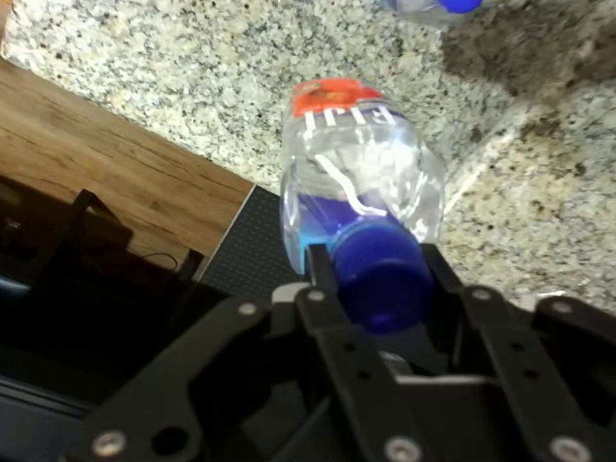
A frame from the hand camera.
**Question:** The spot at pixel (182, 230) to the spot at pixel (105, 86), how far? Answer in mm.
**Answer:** 1150

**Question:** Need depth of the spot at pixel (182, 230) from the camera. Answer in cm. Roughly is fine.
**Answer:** 163

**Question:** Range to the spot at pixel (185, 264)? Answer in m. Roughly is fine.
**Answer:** 1.71

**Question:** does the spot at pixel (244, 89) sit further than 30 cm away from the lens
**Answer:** yep

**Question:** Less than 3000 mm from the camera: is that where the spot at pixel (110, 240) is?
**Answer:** yep

